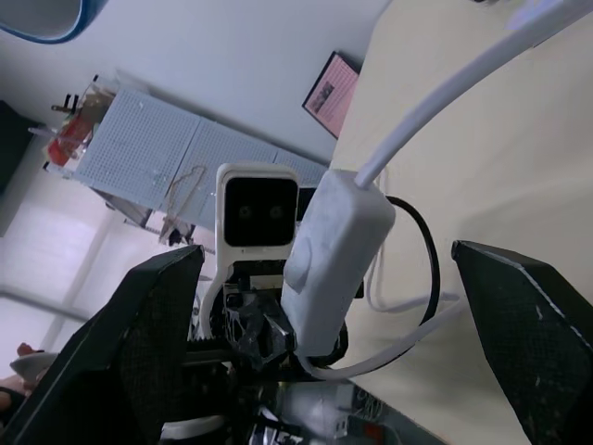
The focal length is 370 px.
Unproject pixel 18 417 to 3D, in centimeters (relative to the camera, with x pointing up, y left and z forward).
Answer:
(-2.9, 4.0, 5.3)

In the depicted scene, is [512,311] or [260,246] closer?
[512,311]

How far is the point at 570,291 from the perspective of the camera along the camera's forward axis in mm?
67

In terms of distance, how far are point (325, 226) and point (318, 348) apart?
1.54 inches

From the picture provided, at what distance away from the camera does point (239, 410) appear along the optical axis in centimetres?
18.3

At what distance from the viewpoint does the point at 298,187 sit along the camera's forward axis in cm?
21.6

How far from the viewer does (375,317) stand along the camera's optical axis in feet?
1.139

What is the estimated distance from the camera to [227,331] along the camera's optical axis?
0.177m

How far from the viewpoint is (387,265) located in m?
0.359

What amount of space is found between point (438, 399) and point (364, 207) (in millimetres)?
205

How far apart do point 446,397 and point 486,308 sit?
0.176m

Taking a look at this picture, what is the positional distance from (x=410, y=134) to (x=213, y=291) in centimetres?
15.3

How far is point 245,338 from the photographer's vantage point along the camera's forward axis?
13.5 centimetres

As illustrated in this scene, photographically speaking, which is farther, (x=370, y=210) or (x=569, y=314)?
(x=370, y=210)

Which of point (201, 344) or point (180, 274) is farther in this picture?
point (201, 344)

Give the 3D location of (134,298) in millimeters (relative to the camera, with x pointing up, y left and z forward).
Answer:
(-14, 29, 68)

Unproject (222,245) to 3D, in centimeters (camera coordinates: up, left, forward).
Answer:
(-1.3, 4.0, 21.4)

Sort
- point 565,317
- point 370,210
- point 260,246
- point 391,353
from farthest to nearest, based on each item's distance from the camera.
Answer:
point 260,246 > point 391,353 > point 370,210 > point 565,317

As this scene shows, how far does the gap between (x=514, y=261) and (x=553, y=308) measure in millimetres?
14

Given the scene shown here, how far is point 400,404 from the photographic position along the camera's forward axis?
0.268 meters

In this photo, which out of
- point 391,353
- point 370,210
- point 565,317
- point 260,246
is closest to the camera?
point 565,317

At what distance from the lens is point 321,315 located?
101mm

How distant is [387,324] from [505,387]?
252 mm
